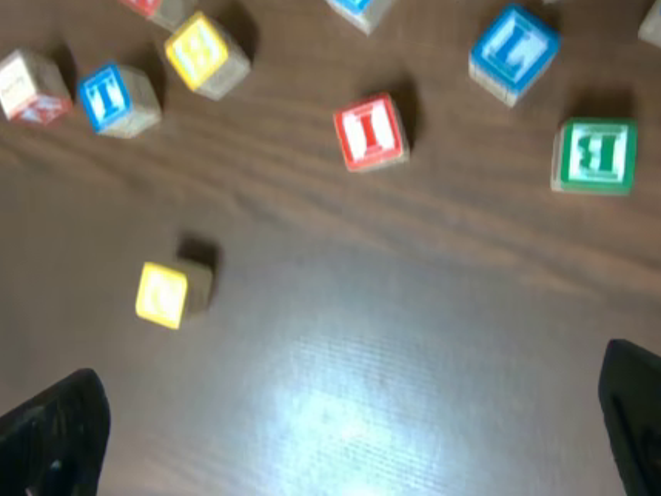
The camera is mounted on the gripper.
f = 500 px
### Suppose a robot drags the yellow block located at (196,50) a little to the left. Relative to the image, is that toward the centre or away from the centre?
Away from the centre.

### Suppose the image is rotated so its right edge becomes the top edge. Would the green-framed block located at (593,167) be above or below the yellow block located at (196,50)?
Above.

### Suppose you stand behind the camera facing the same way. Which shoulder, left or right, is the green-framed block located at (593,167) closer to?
Right.

